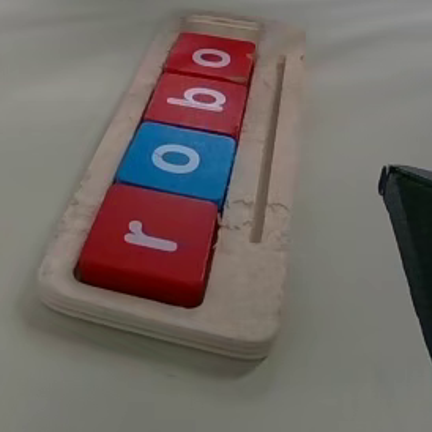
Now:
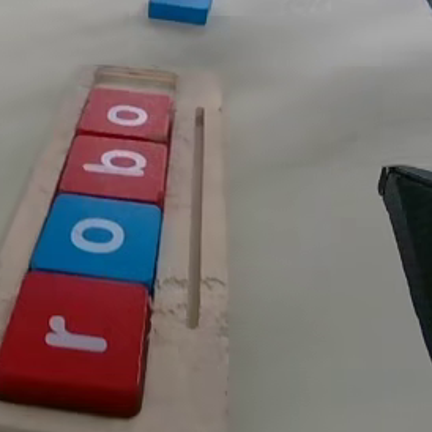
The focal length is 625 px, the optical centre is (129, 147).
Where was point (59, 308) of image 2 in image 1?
[137, 214]
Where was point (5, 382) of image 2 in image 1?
[88, 268]
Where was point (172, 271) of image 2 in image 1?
[241, 195]
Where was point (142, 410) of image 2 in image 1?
[204, 303]
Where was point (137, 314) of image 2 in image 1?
[206, 226]
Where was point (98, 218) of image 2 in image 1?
[177, 144]
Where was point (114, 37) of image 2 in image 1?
out of view
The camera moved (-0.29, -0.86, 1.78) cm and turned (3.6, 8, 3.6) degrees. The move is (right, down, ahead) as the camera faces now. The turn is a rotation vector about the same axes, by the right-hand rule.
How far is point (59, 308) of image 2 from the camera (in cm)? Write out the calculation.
Match in image 1: (137, 214)
Lens distortion: small
Without the rotation = (137, 214) rotated by (-3.6, -8, -3.6) degrees = (55, 257)
Disparity in y = 257 − 308 = -51 px
Pixels from centre = 257 − 147 = 110 px
Depth = (focal length × move down − pixels from centre × move ahead) ÷ disparity = (625 × (-0.86) − 110 × 1.78) ÷ (-51) = (-537.5 − 195.8) ÷ (-51) = -733.3 ÷ (-51) = 14.4 cm
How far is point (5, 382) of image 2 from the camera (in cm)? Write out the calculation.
Match in image 1: (88, 268)
Lens distortion: small
Without the rotation = (88, 268) rotated by (-3.6, -8, -3.6) degrees = (7, 317)
Disparity in y = 317 − 382 = -65 px
Pixels from centre = 317 − 147 = 170 px
Depth = (focal length × move down − pixels from centre × move ahead) ÷ disparity = (625 × (-0.86) − 170 × 1.78) ÷ (-65) = (-537.5 − 302.6) ÷ (-65) = -840.1 ÷ (-65) = 12.9 cm
